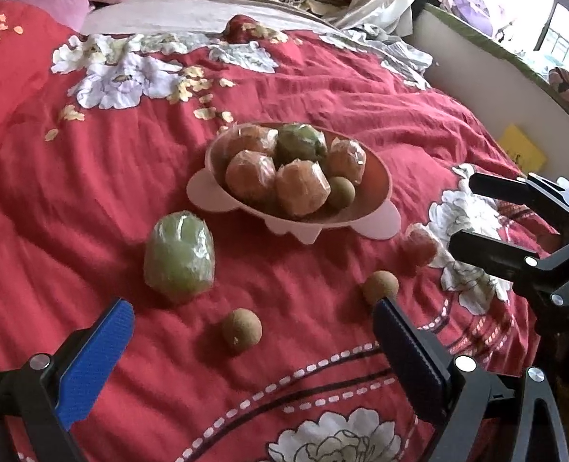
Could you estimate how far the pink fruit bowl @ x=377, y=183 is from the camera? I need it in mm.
around 244 mm

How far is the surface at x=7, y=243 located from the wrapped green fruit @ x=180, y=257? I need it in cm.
around 14.3 cm

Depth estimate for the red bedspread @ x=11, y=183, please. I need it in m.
around 0.166 m

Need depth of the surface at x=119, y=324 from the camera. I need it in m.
around 0.093 m

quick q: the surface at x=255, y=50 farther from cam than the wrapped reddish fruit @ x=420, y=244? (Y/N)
Y

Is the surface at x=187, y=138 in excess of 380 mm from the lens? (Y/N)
N

